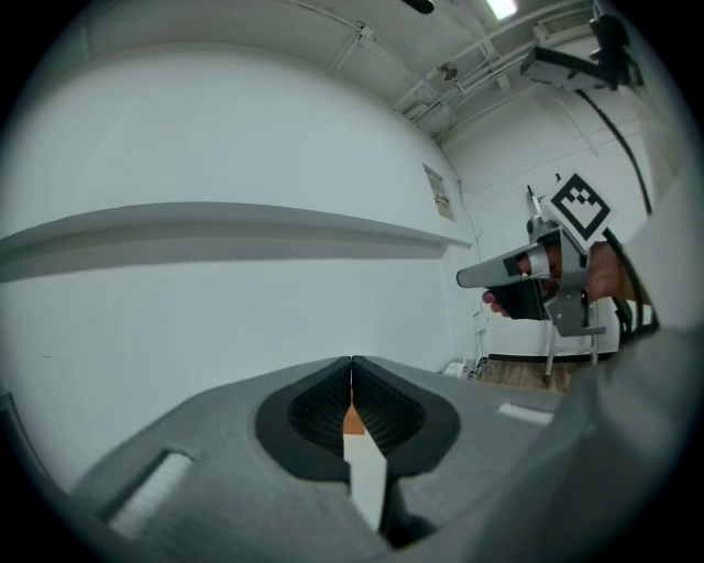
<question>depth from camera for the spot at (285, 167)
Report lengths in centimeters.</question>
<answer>53.8 centimeters</answer>
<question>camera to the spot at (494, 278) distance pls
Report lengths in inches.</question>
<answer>5.9 inches</answer>
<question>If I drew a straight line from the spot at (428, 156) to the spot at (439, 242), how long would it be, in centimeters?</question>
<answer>91.3 centimeters</answer>
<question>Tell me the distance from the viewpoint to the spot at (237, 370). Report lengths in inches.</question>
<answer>19.6 inches</answer>
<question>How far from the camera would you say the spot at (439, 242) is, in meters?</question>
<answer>1.330 meters</answer>
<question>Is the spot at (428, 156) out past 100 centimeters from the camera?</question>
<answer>Yes</answer>
